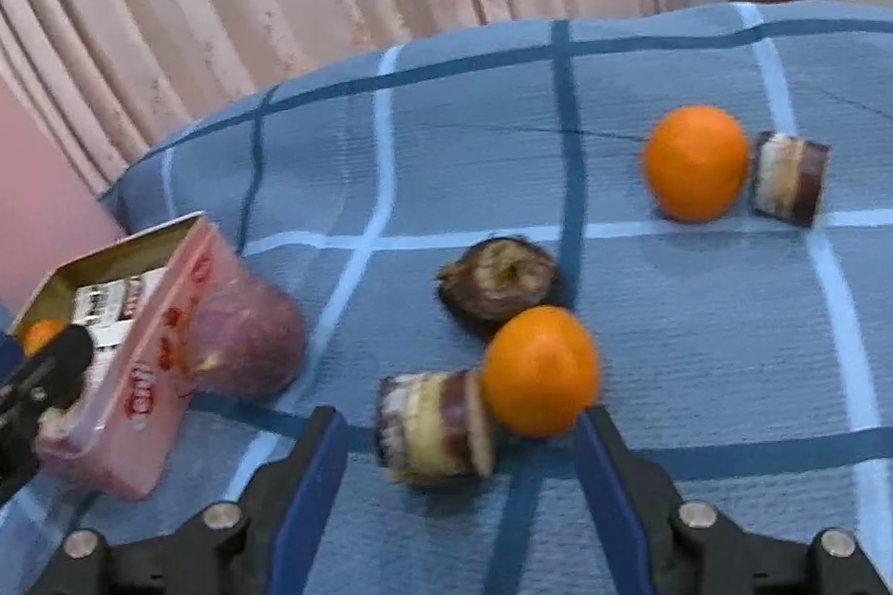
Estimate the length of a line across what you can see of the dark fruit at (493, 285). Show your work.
Real size ≈ 4.1 cm
Endpoints: (449, 310), (549, 254)
Apparent size = √((549 − 449)² + (310 − 254)²) = 115 px
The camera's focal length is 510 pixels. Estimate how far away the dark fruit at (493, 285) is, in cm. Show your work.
Distance = focal length × real size ÷ apparent size = 510 × 4.1 ÷ 115 = 18.2 cm
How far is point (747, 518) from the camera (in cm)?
11.1
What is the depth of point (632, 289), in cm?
18.4
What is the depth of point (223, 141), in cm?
33.6
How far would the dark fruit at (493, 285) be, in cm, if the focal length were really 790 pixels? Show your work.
Distance = focal length × real size ÷ apparent size = 790 × 4.1 ÷ 115 = 28.2 cm
